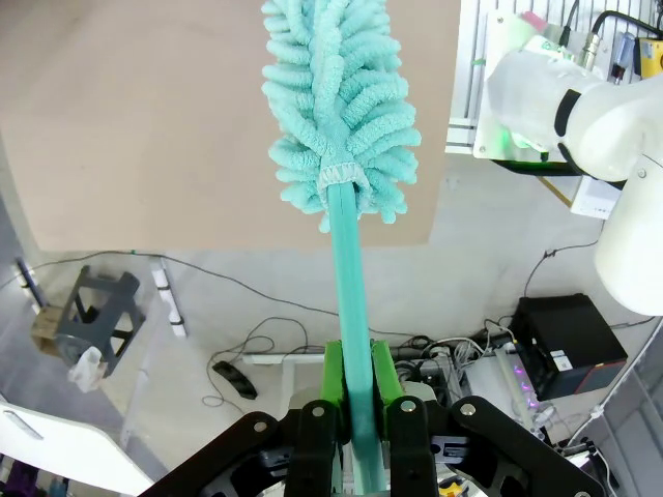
What depth does the camera see the teal fluffy duster at (337, 114) at, in inches? Along the camera's viewing axis, the teal fluffy duster at (337, 114) is 5.2 inches out.
Is pixel (566, 429) at less than 70 inches from the camera? Nope
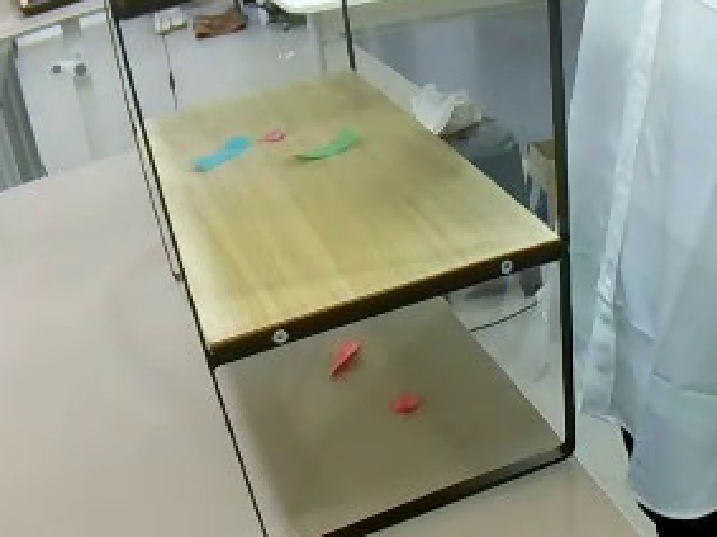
What depth does the camera see pixel (419, 229) at, in inches? Along the camera's viewing axis, pixel (419, 229) is 20.8 inches out.
Is pixel (302, 363) at less than 60 inches from the camera? Yep
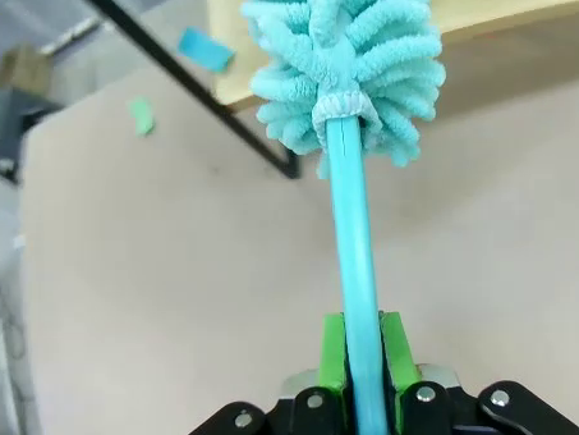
What depth does the camera see the teal fluffy duster at (350, 7) at, in inches? Along the camera's viewing axis, the teal fluffy duster at (350, 7) is 5.0 inches out.
Is pixel (451, 392) at less than 3 inches from the camera? Nope
